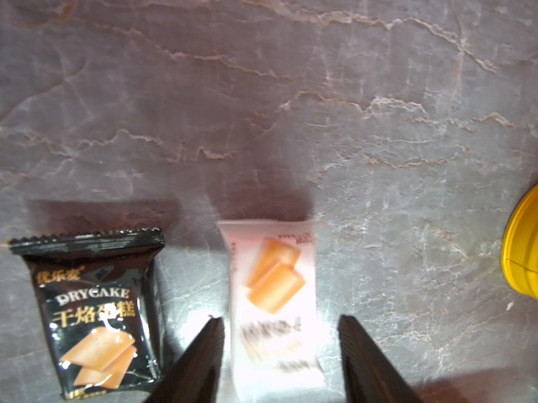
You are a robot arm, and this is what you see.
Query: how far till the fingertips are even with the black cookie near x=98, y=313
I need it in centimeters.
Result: Approx. 0.5 cm.
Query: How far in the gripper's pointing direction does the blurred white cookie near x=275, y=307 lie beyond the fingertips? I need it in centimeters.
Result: Approx. 1.9 cm.
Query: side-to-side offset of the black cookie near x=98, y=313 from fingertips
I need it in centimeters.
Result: Left by 8.0 cm.
